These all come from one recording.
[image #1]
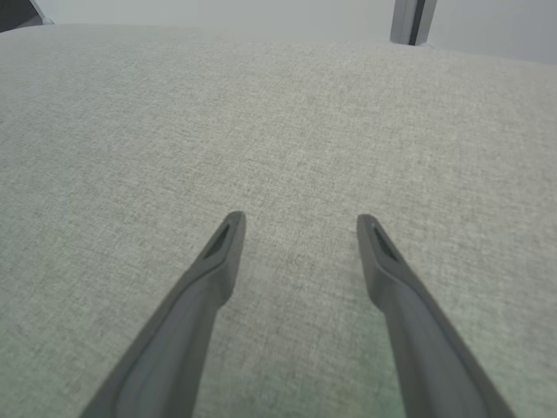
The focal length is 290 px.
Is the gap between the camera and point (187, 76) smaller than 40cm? Yep.
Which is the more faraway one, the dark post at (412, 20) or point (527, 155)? The dark post at (412, 20).
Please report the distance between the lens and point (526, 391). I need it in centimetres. 7.8cm.
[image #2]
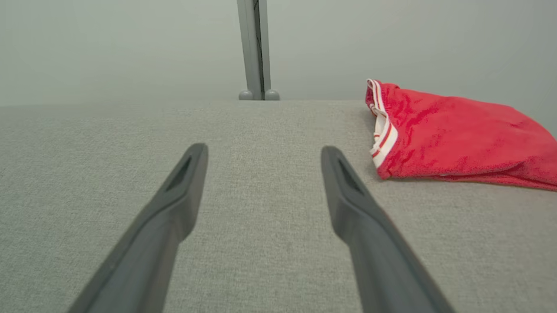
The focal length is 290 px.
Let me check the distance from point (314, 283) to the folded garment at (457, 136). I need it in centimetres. 22.6cm.
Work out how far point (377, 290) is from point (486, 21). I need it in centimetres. 73.9cm.
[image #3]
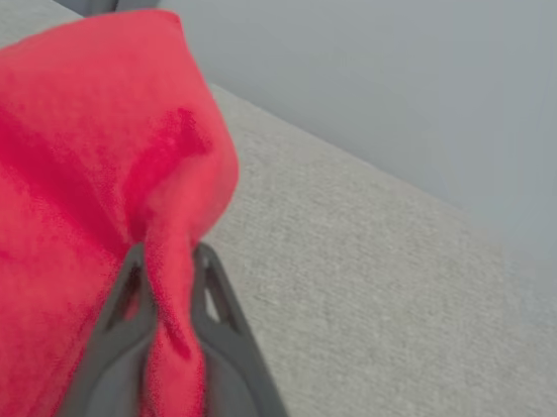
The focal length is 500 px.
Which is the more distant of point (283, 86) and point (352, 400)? Point (283, 86).
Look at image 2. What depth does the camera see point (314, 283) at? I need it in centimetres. 22.5cm.
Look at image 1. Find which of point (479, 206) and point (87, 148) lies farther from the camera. Point (87, 148).
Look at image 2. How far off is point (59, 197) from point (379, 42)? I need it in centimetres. 65.3cm.
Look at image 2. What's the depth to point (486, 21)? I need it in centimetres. 59.1cm.
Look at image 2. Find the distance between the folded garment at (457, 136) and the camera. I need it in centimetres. 31.8cm.
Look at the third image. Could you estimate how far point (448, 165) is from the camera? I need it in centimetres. 57.9cm.
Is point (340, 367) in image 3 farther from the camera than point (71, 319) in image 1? Yep.
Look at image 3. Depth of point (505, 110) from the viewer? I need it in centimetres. 51.7cm.
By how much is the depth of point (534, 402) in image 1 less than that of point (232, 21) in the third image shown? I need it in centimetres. 42.3cm.
